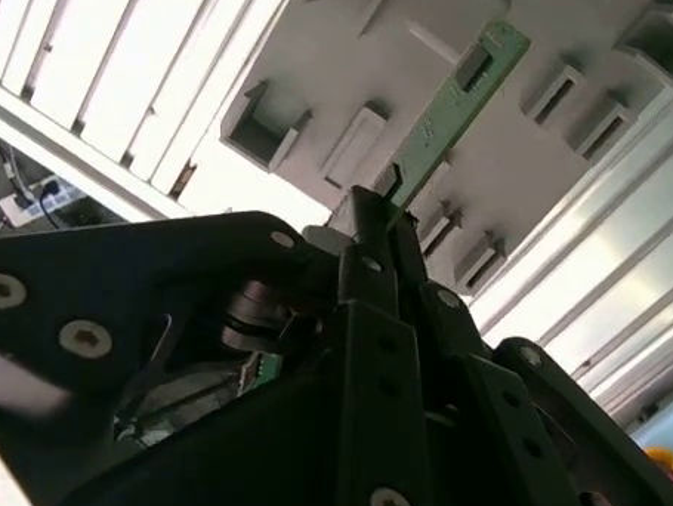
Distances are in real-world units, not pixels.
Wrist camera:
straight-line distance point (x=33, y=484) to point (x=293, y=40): 32.6 centimeters
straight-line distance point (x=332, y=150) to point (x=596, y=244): 18.7 centimeters
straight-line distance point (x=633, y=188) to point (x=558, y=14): 12.1 centimeters
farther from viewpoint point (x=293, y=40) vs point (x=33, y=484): point (x=293, y=40)
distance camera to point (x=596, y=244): 38.9 centimeters
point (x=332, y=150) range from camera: 37.7 centimeters
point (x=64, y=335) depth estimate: 7.3 centimeters
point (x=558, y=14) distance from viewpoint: 32.6 centimeters
